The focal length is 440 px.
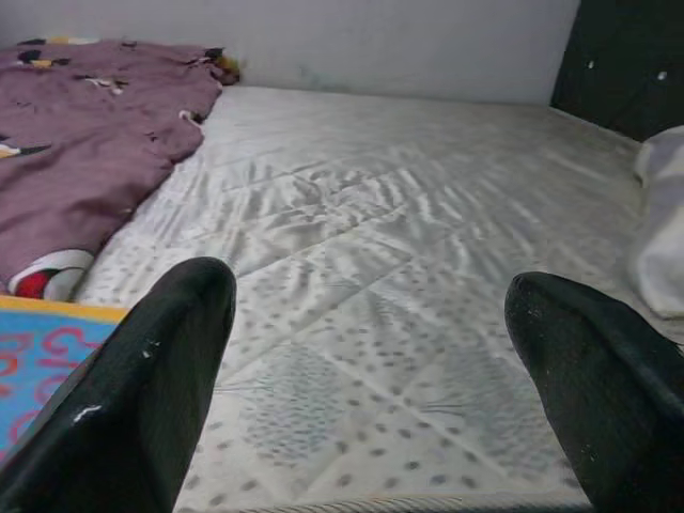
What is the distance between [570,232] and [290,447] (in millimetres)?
488

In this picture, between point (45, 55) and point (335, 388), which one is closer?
point (335, 388)

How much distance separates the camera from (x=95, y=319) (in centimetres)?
31.3

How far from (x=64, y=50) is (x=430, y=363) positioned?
1278mm

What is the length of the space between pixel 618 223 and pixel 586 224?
0.190 feet

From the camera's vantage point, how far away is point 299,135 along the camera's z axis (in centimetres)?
88.1

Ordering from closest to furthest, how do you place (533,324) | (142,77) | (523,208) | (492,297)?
(533,324) → (492,297) → (523,208) → (142,77)

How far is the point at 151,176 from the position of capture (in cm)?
58.7

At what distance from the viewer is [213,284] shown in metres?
0.088

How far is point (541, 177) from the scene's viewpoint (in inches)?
30.96

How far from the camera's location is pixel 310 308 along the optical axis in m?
0.385

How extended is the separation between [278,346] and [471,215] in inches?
14.51

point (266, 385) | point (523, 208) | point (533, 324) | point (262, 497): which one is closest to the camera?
point (533, 324)

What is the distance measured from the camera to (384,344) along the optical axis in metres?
0.350

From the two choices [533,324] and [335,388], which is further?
[335,388]

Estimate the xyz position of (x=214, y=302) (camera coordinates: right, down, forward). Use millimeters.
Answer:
(-26, 9, 88)

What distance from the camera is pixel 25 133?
2.259 ft

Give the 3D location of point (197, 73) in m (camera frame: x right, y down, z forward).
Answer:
(-0.401, -0.503, 1.187)

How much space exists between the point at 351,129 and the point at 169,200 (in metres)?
0.503

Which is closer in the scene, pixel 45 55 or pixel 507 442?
pixel 507 442

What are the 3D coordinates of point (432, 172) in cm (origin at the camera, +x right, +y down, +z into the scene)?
(15.1, -14.6, 75.1)

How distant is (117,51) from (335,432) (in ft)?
4.178

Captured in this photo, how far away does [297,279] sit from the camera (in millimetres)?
425
